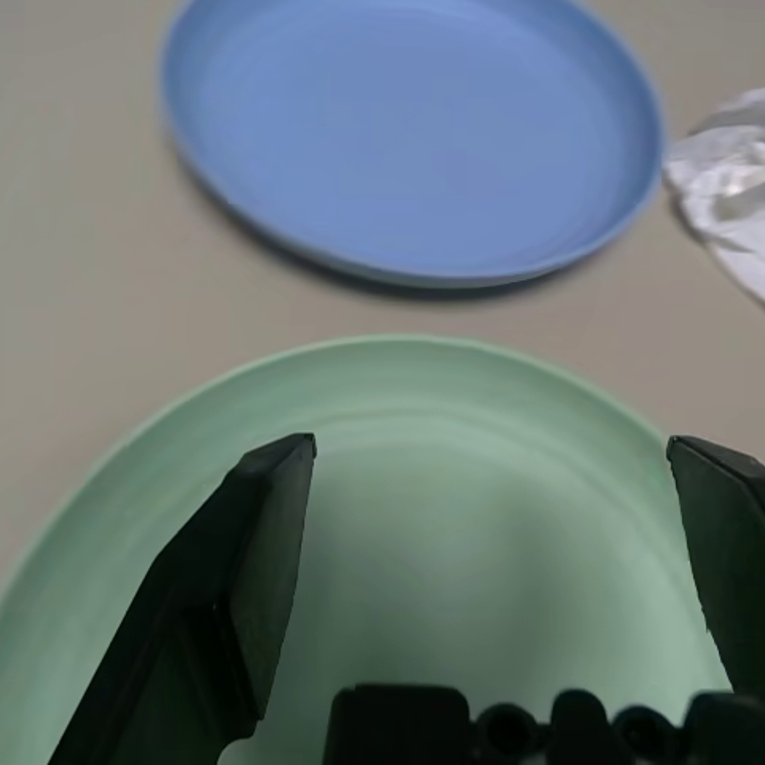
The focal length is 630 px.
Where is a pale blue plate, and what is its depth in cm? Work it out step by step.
Pixel: (408, 142)
Edges: (177, 143), (662, 143)
Size in the image = 662 - 177 = 485 px
Real size ~ 18.3 cm
Depth = focal length * real size / size in the image = 630 * 18.3 / 485 = 23.8 cm
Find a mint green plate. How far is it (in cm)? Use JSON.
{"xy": [493, 553], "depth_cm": 18.3}
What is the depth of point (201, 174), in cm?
20.9
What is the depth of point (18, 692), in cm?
14.8
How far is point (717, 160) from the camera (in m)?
0.262
